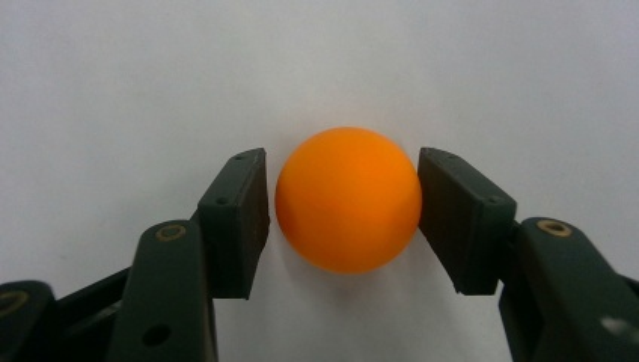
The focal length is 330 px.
ball position in the image	(347, 208)
distance camera to the surface at (190, 71)	0.11m
